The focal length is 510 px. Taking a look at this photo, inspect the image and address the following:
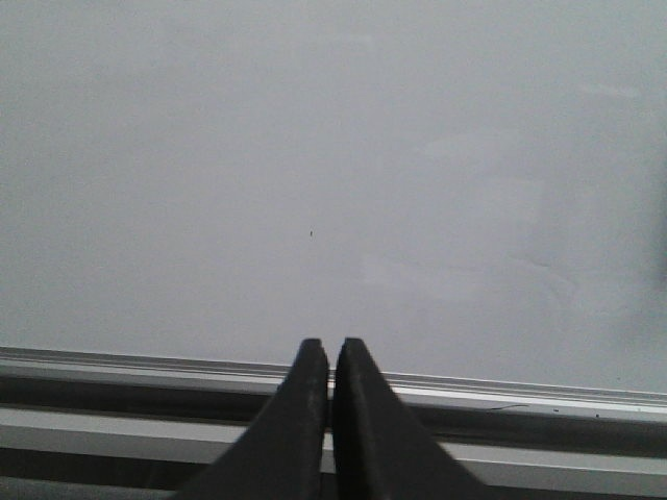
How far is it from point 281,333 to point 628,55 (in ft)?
0.76

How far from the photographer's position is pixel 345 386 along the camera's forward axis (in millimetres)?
90

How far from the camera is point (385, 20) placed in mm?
245

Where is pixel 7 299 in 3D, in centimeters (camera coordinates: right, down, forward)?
(-18.8, 4.0, 29.9)

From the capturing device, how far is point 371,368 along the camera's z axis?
0.10 meters

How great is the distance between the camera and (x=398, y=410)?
8.2 cm

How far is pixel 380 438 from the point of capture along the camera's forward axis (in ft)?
0.24

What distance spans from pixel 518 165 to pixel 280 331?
0.16 meters

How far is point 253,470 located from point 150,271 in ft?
0.80

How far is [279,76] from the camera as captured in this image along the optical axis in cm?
25.5

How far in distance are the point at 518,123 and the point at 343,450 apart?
8.35 inches

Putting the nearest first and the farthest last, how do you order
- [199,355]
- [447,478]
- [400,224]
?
[447,478] < [400,224] < [199,355]

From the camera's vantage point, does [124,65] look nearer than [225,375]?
Yes

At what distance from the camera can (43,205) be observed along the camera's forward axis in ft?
0.92

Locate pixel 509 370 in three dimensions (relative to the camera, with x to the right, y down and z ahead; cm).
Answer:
(10.3, 8.3, 30.4)

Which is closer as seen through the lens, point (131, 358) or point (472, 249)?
point (472, 249)

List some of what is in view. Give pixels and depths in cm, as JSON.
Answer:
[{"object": "board", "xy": [334, 156], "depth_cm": 26.7}]

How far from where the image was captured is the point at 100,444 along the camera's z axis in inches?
12.77
